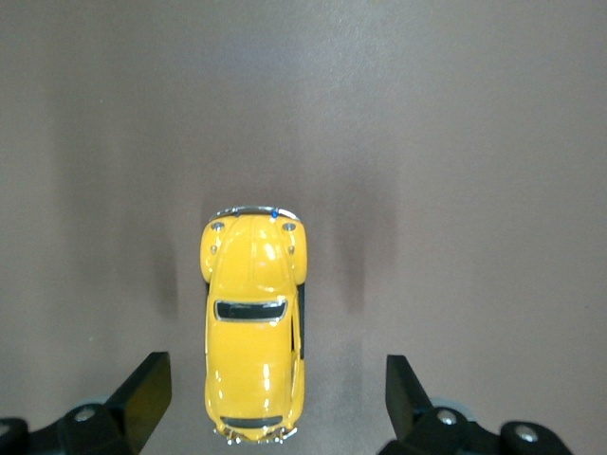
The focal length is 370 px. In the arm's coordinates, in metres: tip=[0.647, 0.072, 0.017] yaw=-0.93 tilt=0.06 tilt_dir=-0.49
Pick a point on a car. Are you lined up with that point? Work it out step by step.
Car: at (253, 327)
Going straight down, the gripper lands at: (281, 362)
Error right in the picture: about -0.010 m
Error up in the picture: about 0.023 m
Picture right, in the arm's axes = (cos(yaw), sin(yaw)) = (cos(-0.93), sin(-0.93)) = (0.598, -0.802)
Picture up, in the arm's axes = (-sin(yaw), cos(yaw)) = (0.802, 0.598)
Move = error right * picture right + error up * picture up = -0.010 * (0.598, -0.802) + 0.023 * (0.802, 0.598) = (0.012, 0.022) m
Target = tip + move = (0.647, 0.072) + (0.012, 0.022) = (0.659, 0.094) m
Length of the move = sqrt(0.012^2 + 0.022^2) = 0.025 m
Lined up (within 0.02 m)? 0.025 >= 0.02, so no
